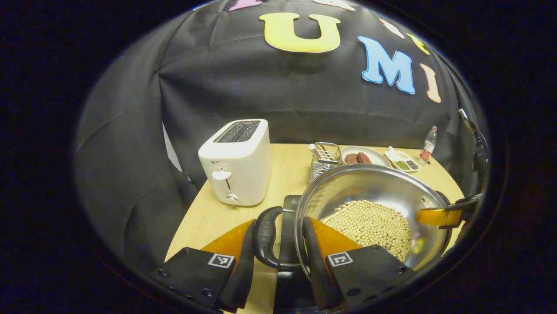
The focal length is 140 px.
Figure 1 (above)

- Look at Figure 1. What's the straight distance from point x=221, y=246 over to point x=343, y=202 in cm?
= 22.2
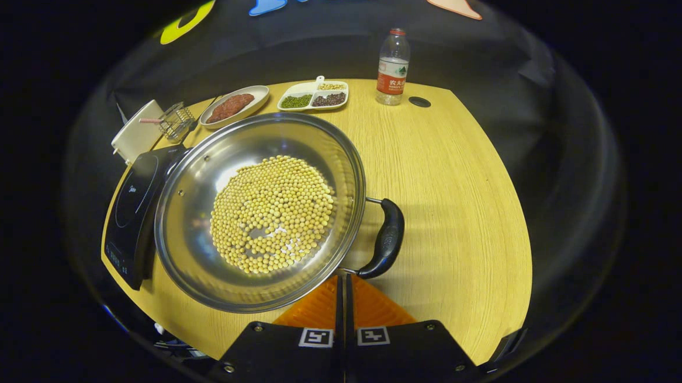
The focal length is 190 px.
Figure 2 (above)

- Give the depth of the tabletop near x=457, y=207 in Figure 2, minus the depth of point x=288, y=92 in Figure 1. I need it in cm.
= -26.7
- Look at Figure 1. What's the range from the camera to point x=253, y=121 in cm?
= 42.6
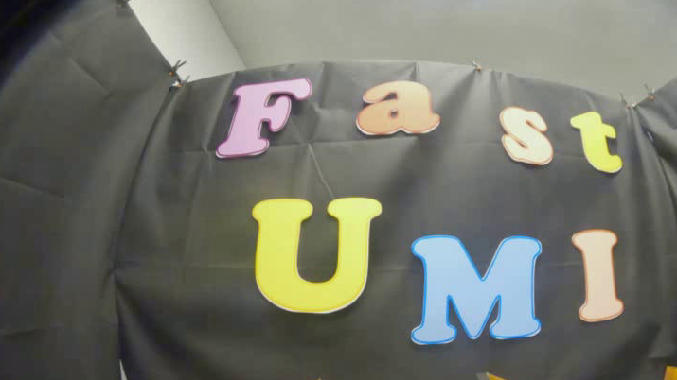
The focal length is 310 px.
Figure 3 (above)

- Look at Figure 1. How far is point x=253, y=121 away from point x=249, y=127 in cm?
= 5.5
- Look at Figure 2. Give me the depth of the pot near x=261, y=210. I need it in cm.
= 22.5
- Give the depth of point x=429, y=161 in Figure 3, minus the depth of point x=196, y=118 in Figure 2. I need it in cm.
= 43.2
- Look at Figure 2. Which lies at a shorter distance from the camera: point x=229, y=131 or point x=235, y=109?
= point x=229, y=131
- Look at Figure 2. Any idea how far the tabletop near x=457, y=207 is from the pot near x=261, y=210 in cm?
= 26.8
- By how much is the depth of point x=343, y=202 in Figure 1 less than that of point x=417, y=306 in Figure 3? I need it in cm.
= 48.5
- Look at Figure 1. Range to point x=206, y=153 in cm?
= 26.1
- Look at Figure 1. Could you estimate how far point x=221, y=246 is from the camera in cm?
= 8.2
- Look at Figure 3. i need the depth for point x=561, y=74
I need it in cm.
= 193.9
